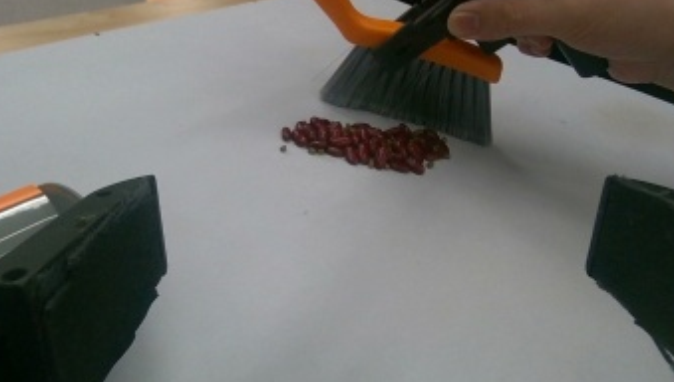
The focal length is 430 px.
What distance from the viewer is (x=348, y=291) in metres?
0.221

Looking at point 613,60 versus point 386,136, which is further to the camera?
point 386,136

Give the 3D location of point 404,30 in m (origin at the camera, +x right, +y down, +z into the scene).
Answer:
(0.046, -0.109, 0.292)

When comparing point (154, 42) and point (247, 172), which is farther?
point (154, 42)

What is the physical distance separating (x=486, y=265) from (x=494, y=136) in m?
0.155

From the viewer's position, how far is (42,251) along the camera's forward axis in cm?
6.3

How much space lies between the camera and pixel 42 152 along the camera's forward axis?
259 millimetres

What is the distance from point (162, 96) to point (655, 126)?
1.538 feet

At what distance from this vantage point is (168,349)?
182 mm

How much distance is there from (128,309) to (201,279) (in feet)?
0.451

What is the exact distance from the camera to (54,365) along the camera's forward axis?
6.0 cm

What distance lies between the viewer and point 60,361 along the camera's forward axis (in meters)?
0.061

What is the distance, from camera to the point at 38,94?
1.002 feet

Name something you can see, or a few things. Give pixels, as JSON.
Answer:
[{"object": "small brush", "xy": [410, 64]}]

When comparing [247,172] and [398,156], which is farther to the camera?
[398,156]

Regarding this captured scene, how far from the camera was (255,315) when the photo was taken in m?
0.201

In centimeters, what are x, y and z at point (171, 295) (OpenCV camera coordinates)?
(-7.7, 4.9, 20.1)

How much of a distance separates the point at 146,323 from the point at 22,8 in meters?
1.562
